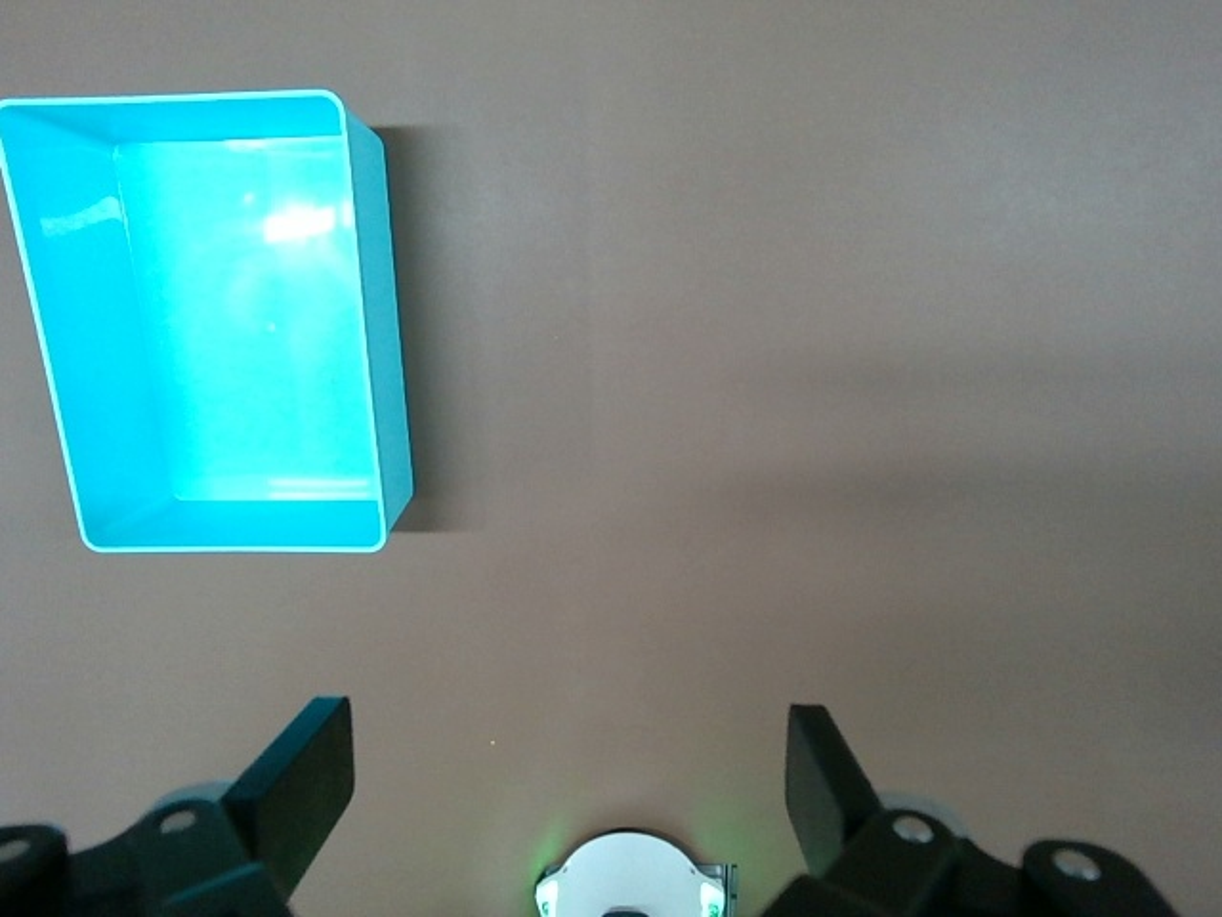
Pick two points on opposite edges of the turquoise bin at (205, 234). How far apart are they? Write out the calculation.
Actual span ≈ 25.9 cm
Opposite edges: (39, 338), (396, 307)
Apparent span = √((396 - 39)² + (338 - 307)²) = 358 px
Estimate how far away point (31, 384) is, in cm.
63.6
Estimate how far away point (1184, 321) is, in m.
0.59
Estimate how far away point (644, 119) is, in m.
0.57
